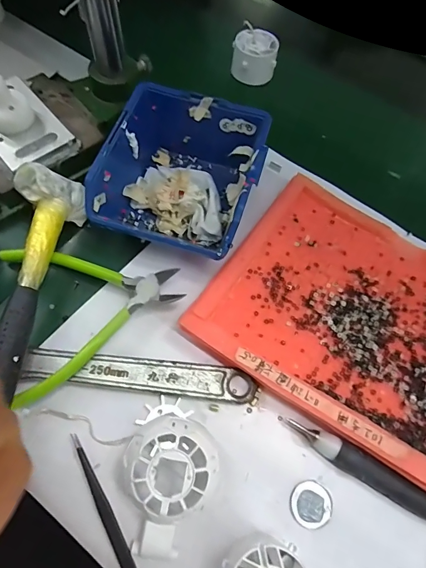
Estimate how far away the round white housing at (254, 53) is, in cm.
43.6
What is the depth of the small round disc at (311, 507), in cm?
25.2
